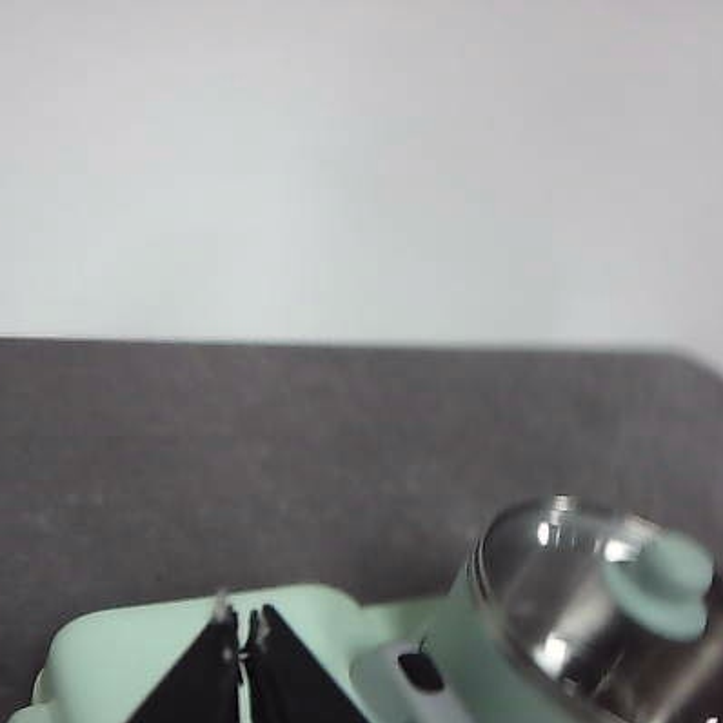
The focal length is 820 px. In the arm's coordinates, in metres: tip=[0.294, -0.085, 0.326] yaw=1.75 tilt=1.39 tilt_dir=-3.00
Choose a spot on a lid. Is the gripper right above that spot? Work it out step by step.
Lid: at (605, 604)
Spot straight below the gripper: below the image
Gap right in the image ~ 0.216 m
Gap up in the image ~ 0.221 m
Image right, in the arm's axes = (cos(yaw), sin(yaw)) = (cos(1.75), sin(1.75)) = (-0.178, 0.984)
Image up, in the arm's axes = (-sin(yaw), cos(yaw)) = (-0.984, -0.178)
Move = gap right * image right + gap up * image up = 0.216 * (-0.178, 0.984) + 0.221 * (-0.984, -0.178) = (-0.256, 0.173) m
New position = tip + move = (0.294, -0.085) + (-0.256, 0.173) = (0.038, 0.088) m
Distance to move = sqrt((-0.256)**2 + 0.173**2) = 0.309 m
Lined up (within 0.02 m)? 0.309 >= 0.02, so no
